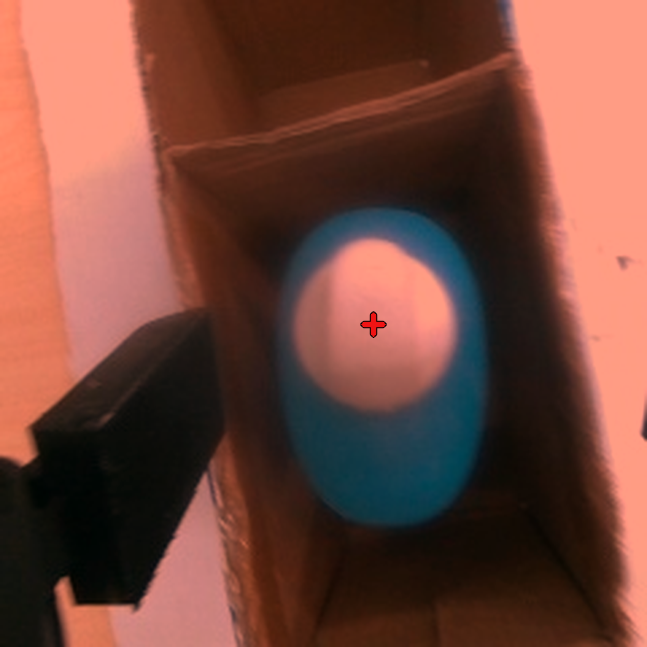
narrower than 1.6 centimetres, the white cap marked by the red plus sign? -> no
